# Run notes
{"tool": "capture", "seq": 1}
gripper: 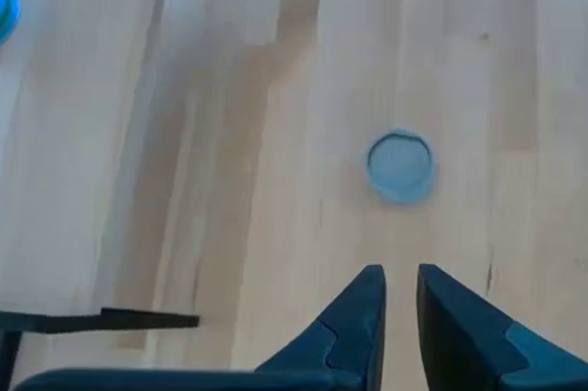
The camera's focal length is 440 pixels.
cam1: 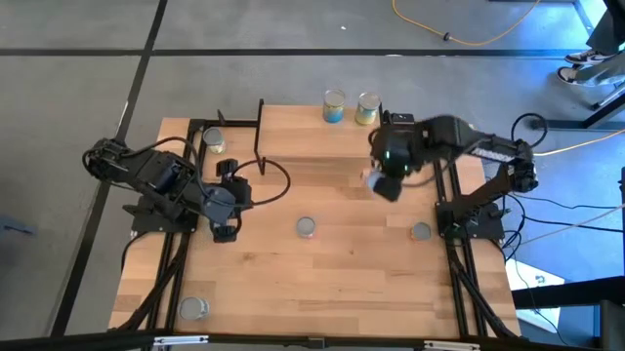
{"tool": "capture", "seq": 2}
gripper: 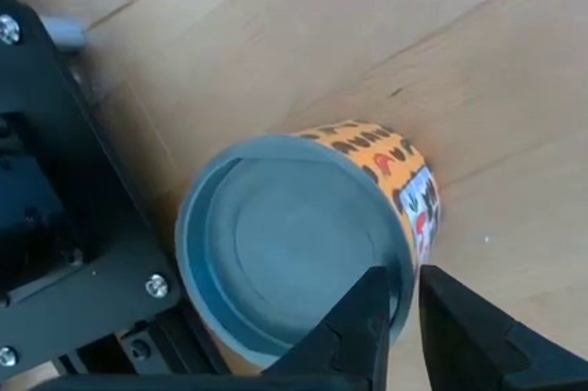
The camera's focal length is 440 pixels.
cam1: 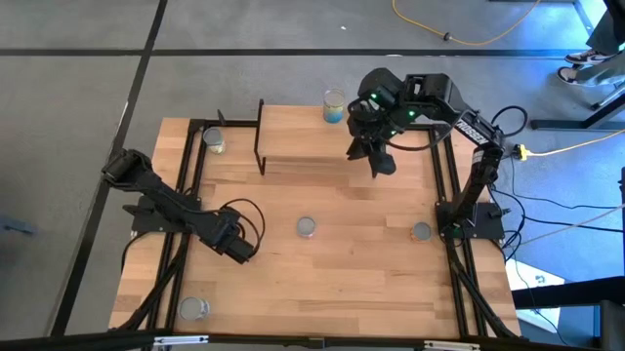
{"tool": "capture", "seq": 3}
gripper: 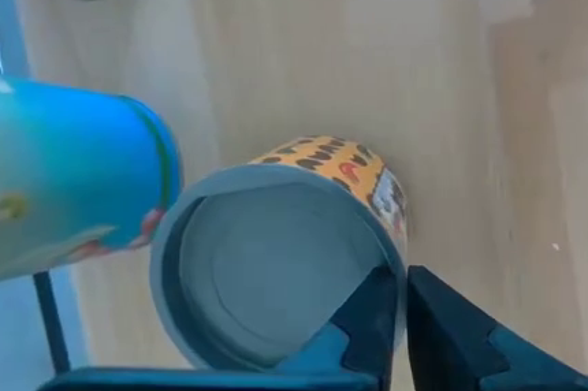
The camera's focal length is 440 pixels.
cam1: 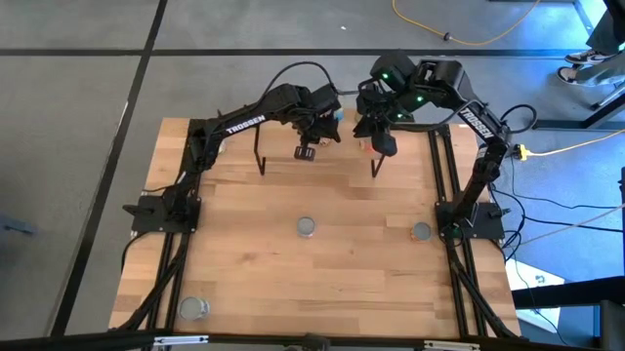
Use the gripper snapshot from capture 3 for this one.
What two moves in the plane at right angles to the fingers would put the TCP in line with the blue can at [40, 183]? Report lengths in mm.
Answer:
101 mm left; 19 mm up
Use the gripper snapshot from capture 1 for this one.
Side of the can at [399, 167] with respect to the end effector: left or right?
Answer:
right
